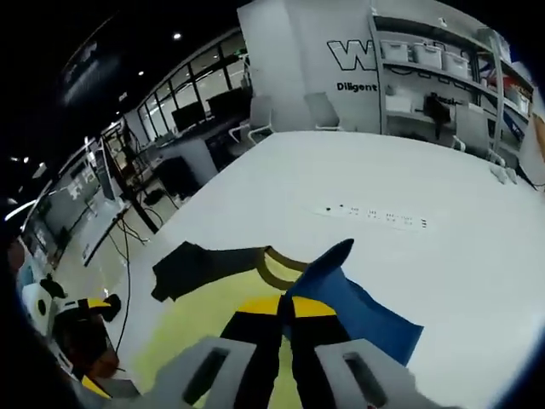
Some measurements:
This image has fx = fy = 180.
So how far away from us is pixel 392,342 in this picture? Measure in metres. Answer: 0.152 m
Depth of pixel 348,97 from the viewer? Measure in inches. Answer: 74.8 in
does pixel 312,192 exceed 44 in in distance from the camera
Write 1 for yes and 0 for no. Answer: 0
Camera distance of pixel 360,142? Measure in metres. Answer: 0.672 m
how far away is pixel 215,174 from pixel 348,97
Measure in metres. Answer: 1.996 m
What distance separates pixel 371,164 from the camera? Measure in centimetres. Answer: 52.1 cm
